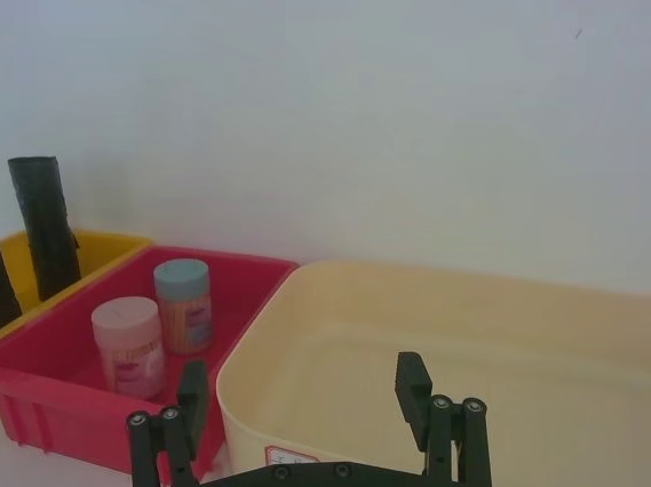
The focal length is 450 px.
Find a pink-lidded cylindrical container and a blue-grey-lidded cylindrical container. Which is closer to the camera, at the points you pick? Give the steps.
Pink-lidded cylindrical container: pixel (126, 322), depth ≈ 32.7 cm
Blue-grey-lidded cylindrical container: pixel (182, 279), depth ≈ 39.4 cm
Depths: 32.7 < 39.4
Answer: pink-lidded cylindrical container
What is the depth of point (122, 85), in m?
0.462
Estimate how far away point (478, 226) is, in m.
0.410
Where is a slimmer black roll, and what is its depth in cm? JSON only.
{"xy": [37, 180], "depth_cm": 43.6}
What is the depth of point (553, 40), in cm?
32.7
